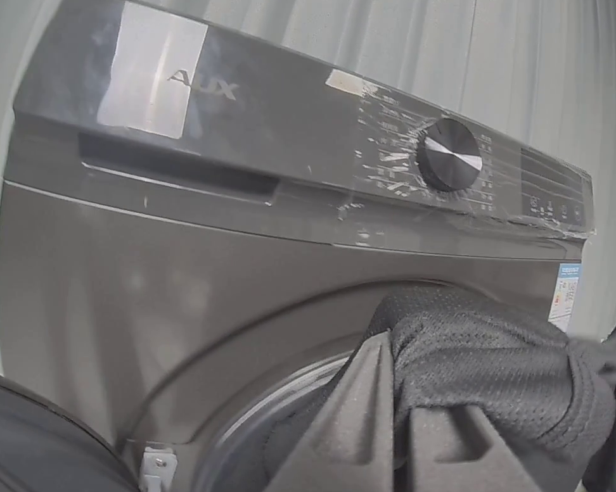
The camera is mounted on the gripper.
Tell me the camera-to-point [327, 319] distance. 25.6 centimetres.
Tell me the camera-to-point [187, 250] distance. 20.4 centimetres.
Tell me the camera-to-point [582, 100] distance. 107.4 centimetres.
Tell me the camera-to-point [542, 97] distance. 96.8 centimetres.
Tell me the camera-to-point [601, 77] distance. 112.2 centimetres.
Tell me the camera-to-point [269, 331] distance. 24.2 centimetres.
